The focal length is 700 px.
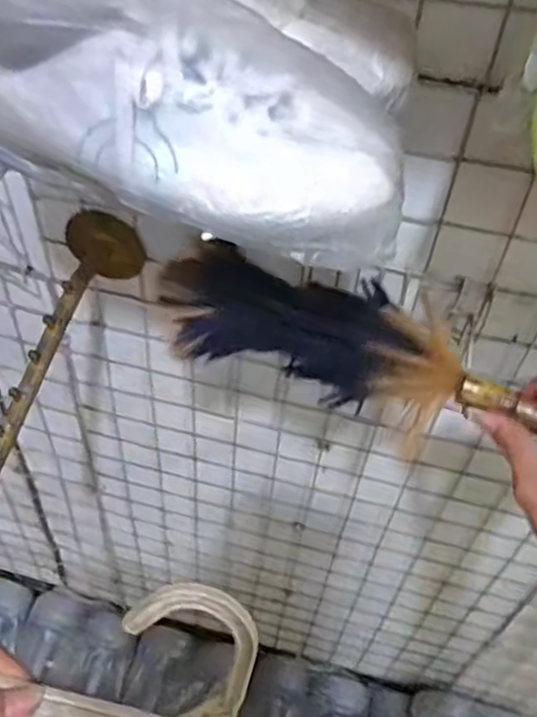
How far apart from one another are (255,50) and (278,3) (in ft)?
0.17

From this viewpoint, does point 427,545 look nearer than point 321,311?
No

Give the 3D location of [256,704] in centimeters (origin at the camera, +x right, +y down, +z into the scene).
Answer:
(-2.2, 63.0, 124.8)

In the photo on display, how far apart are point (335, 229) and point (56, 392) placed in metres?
0.59

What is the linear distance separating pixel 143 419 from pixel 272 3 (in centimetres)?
54.9

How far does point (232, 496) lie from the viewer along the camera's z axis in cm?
91.1

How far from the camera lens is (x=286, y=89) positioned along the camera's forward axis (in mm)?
328

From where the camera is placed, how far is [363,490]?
32.22 inches

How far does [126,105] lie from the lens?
0.32 metres

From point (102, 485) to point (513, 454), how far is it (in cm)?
69.5

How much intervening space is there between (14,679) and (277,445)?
49.4cm

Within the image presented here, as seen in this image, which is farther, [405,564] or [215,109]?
[405,564]

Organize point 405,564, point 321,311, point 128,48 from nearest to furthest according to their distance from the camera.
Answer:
1. point 128,48
2. point 321,311
3. point 405,564

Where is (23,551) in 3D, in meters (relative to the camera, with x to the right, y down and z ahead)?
(-0.446, 0.352, 1.237)

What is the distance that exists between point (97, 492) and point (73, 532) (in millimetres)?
176

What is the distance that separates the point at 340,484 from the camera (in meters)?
0.83

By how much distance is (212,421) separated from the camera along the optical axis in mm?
793

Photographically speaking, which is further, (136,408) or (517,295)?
(136,408)

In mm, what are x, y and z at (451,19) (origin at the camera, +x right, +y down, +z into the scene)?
(106, -198, 421)

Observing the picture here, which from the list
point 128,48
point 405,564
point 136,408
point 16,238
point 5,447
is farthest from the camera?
point 405,564

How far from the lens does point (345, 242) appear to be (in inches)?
13.37

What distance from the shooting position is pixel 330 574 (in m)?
1.00

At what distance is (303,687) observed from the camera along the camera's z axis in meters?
1.25
